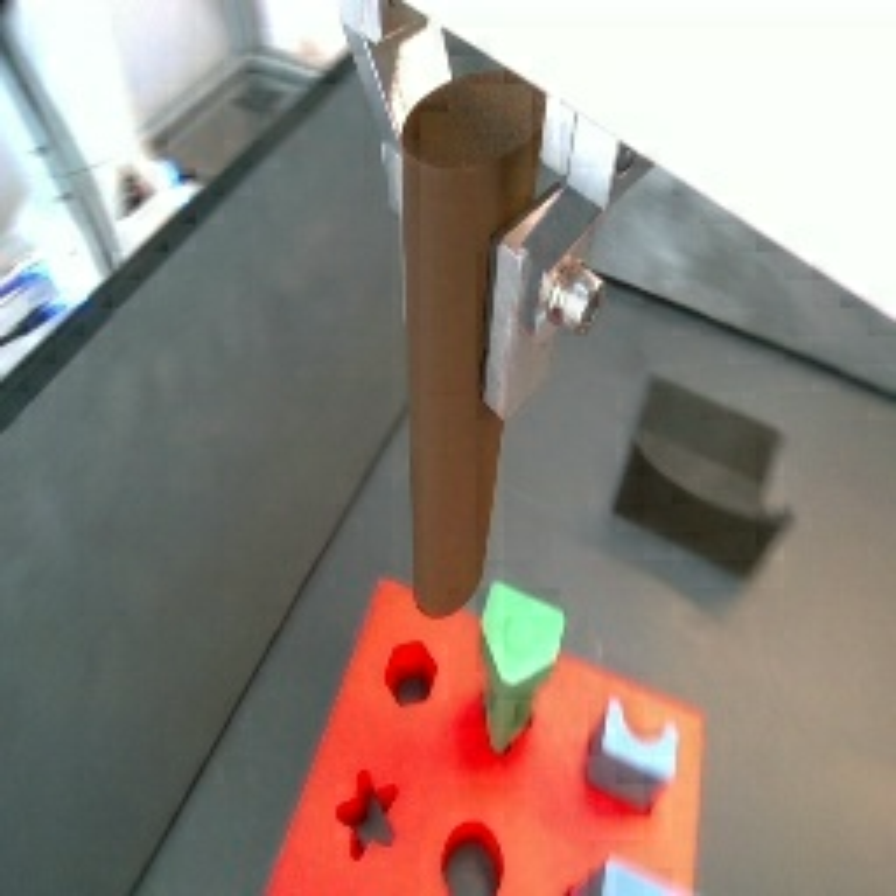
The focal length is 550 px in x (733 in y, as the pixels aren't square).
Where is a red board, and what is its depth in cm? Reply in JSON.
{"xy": [533, 806], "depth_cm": 33.3}
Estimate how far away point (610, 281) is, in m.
0.630
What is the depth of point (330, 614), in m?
0.449
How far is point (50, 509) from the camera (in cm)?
34.4
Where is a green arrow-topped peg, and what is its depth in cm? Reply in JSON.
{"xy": [519, 631], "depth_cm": 27.8}
